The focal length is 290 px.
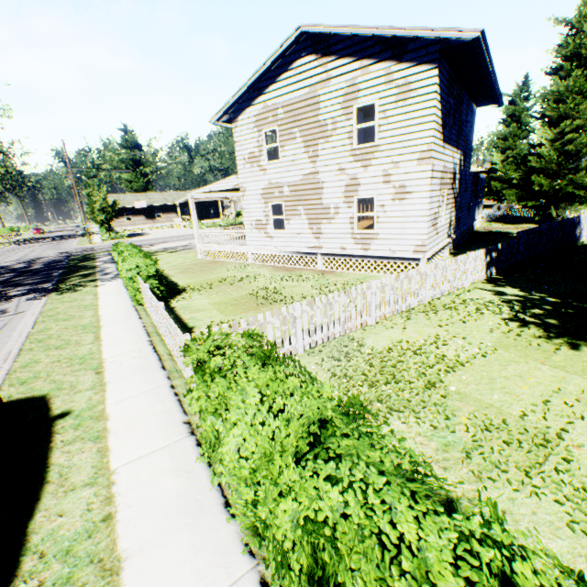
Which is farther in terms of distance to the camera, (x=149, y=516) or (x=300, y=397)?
(x=149, y=516)

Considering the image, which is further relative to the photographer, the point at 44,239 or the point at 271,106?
the point at 44,239

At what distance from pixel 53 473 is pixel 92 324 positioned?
6.64m

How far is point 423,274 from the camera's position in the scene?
9195 mm

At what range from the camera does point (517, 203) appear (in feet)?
83.1

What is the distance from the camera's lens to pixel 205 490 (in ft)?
12.3

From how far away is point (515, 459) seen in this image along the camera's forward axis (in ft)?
12.8

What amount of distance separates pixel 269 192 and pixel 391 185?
6.57 m

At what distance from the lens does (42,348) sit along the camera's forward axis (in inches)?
321

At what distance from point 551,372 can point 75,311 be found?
14.4 metres

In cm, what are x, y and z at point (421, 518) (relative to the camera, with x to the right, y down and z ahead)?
(77, 135, 176)

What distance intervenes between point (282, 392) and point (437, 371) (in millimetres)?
4230

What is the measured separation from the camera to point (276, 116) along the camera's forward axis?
1416 cm

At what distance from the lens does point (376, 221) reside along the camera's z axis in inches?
501

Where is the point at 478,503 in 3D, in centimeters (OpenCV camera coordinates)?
(113, 129, 179)

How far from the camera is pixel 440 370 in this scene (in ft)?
19.5

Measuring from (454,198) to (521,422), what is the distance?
1390 centimetres

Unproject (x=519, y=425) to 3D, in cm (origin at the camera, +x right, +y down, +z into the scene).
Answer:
(346, 201, 449)

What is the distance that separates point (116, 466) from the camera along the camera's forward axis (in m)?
4.20

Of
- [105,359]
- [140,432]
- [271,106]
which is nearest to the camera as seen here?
[140,432]

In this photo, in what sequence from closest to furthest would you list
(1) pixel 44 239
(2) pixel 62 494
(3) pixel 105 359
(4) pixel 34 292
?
(2) pixel 62 494
(3) pixel 105 359
(4) pixel 34 292
(1) pixel 44 239

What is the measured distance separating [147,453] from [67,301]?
1130 cm

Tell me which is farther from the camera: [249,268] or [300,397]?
[249,268]
